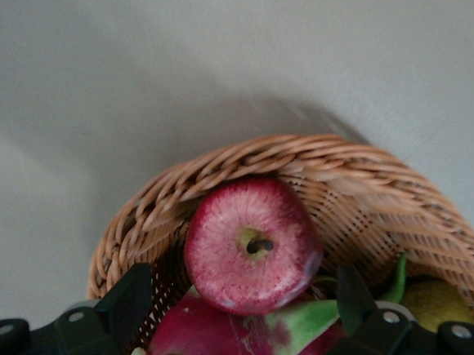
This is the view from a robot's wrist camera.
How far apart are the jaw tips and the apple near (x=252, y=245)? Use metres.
0.025 metres
